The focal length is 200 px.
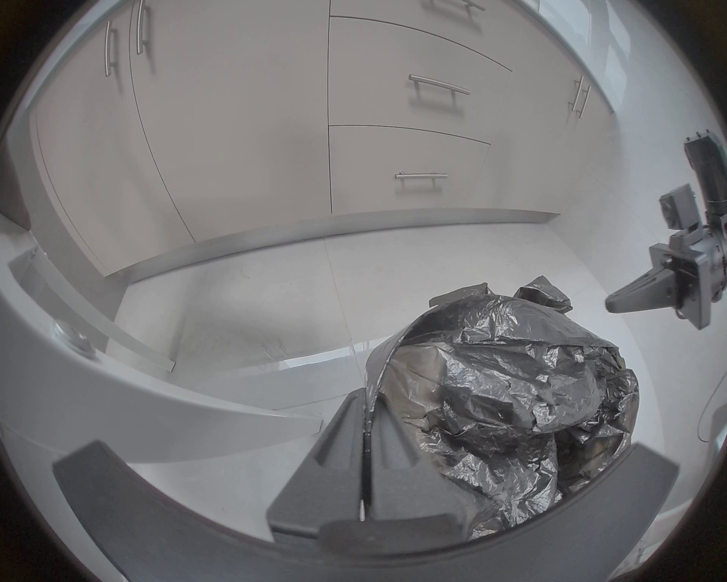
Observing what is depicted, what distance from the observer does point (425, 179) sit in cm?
47.5

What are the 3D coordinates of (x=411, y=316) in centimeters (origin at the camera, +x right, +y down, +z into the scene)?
(11.7, 6.0, 45.9)

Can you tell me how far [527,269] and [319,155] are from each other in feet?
2.535

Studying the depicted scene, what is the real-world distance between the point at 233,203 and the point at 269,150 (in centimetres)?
14.9

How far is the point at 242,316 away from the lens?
0.427 meters

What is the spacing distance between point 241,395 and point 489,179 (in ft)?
2.894

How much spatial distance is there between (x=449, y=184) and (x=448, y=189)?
0.016m

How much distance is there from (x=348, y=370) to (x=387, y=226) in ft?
1.589

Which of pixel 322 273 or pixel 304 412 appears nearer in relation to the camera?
pixel 304 412

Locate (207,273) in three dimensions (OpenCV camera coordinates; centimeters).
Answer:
(-47.2, -5.2, 49.8)

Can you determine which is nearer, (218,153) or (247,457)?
(247,457)

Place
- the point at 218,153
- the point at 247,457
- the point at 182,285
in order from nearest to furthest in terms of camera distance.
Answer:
the point at 247,457
the point at 218,153
the point at 182,285

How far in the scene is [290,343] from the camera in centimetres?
39.9

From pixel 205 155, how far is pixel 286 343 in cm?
43.1

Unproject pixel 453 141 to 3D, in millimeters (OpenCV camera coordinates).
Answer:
(229, -381, 396)

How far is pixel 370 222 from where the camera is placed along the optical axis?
62.0cm

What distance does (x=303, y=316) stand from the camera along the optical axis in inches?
17.35

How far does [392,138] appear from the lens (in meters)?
0.370

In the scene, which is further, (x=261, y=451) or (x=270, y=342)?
(x=270, y=342)

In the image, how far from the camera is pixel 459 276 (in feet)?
1.802

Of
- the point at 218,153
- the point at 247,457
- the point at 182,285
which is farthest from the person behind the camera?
the point at 182,285

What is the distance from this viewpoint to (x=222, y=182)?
334 mm

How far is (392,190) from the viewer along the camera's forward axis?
1.575 feet
